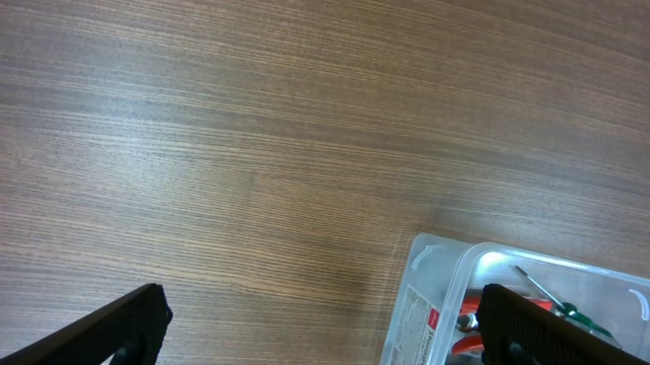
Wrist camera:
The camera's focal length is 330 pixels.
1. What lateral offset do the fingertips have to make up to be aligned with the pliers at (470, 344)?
From here, 13.0 centimetres right.
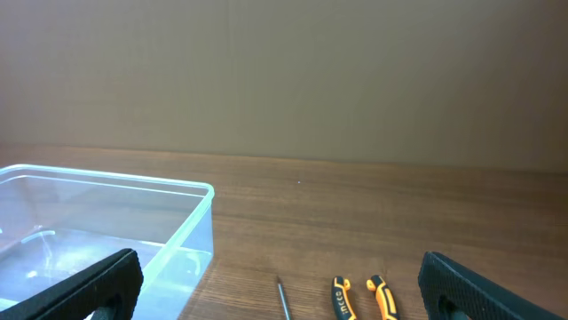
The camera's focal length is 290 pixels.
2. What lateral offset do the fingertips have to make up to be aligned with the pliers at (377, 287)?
From here, 10.0 centimetres right.
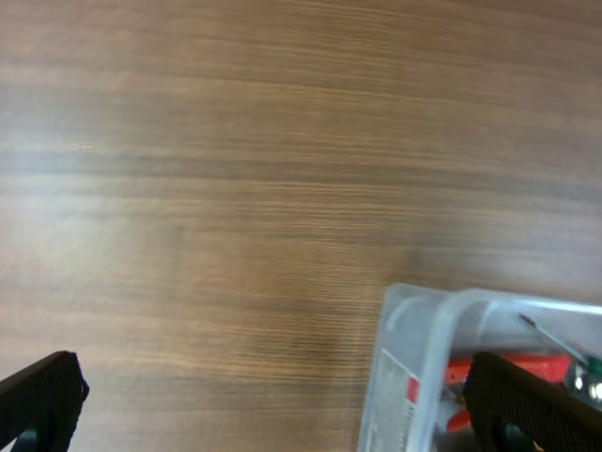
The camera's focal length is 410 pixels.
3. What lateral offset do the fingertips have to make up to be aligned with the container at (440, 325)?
From here, 7.9 centimetres right.
